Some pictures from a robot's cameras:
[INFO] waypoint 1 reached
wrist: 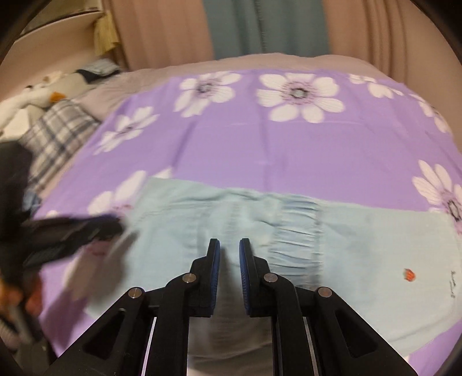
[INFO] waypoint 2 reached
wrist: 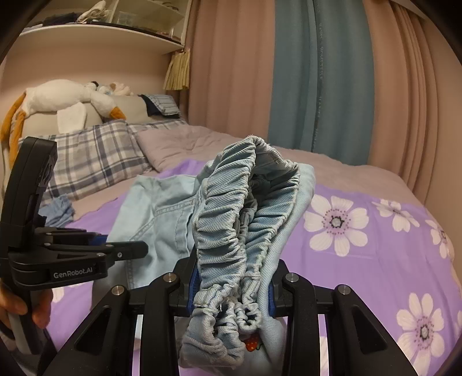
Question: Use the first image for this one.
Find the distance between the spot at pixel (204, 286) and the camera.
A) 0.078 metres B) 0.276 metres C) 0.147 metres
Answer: A

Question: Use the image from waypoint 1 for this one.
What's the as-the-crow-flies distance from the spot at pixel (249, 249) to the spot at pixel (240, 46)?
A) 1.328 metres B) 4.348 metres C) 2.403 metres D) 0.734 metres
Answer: A

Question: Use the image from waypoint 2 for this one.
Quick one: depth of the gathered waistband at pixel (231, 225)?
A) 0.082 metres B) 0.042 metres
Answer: A

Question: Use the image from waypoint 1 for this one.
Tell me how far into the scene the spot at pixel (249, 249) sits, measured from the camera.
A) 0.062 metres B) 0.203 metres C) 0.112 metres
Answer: C

